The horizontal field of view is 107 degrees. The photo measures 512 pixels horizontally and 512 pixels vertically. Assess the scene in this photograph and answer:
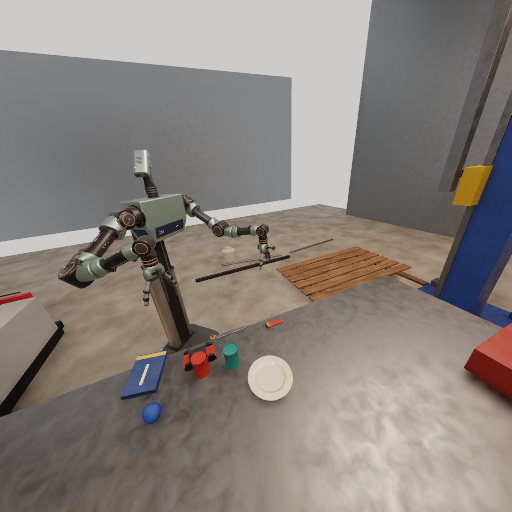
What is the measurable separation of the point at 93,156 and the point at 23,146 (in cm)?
178.4

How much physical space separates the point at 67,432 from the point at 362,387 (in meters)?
1.052

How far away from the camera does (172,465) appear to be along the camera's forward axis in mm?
551

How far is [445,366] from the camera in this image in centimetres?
74.8

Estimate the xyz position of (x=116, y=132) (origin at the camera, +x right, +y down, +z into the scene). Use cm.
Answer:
(-502.2, -444.6, 676.5)

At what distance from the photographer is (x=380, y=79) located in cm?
454.3

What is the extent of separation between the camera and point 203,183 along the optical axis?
8.462 meters

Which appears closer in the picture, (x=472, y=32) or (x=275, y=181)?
(x=472, y=32)

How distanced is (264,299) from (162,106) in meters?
8.393

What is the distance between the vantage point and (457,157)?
1572mm

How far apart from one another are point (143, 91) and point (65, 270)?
8.942 metres

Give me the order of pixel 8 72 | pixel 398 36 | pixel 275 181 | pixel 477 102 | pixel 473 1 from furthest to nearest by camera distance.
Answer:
pixel 275 181
pixel 8 72
pixel 398 36
pixel 473 1
pixel 477 102

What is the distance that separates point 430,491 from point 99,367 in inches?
94.98

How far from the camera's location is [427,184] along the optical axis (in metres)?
4.161

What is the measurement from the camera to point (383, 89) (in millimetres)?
4532

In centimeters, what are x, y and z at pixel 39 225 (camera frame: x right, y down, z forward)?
(-790.5, -111.4, 686.2)

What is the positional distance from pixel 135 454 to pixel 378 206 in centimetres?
638.9

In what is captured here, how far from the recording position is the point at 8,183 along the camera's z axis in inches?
244.25

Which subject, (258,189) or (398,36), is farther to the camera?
(258,189)

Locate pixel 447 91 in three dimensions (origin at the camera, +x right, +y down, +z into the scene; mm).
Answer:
(3632, -3120, 3564)

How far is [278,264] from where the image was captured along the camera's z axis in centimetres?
346.4

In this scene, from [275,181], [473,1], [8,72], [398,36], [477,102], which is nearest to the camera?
[477,102]

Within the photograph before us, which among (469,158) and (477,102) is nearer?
(477,102)
